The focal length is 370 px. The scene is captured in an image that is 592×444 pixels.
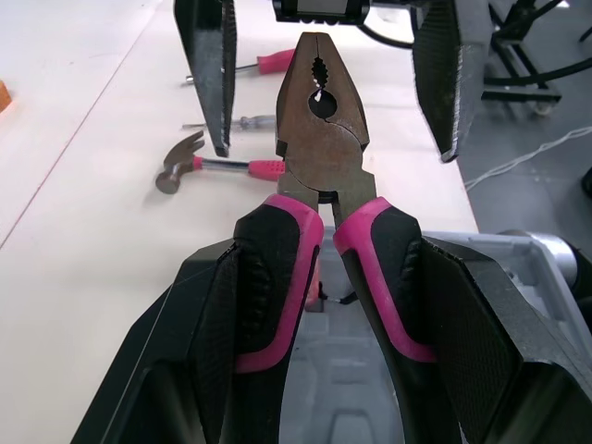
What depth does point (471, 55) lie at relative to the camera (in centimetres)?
10.0

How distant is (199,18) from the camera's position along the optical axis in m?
0.101

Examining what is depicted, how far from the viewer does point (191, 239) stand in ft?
0.983

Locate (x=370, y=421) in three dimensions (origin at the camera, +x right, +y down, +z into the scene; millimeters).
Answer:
(44, 120, 212)

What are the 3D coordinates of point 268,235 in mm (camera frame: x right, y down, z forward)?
(-7, 4, 93)

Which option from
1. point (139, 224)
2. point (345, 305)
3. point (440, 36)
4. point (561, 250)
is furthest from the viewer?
point (561, 250)

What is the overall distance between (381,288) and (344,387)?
17.0 centimetres

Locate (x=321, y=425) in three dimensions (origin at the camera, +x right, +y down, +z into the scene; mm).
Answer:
(15, 121, 210)

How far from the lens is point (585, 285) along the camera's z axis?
35.2cm

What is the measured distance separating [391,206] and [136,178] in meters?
0.303

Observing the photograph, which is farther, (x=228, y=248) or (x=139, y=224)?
(x=139, y=224)

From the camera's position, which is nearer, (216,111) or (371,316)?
(371,316)

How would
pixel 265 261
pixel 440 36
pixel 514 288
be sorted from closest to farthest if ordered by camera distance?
pixel 514 288
pixel 265 261
pixel 440 36

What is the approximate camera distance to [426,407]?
78 mm

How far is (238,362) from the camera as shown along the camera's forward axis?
0.073m

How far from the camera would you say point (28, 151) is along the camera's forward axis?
1.192 feet

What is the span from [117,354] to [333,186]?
70 millimetres

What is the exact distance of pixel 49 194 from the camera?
1.074ft

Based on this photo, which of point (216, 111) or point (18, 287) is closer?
point (216, 111)

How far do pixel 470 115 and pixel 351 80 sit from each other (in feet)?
0.143

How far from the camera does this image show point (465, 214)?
324mm

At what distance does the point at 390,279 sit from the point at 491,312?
23 millimetres

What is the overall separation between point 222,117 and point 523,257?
0.281 m
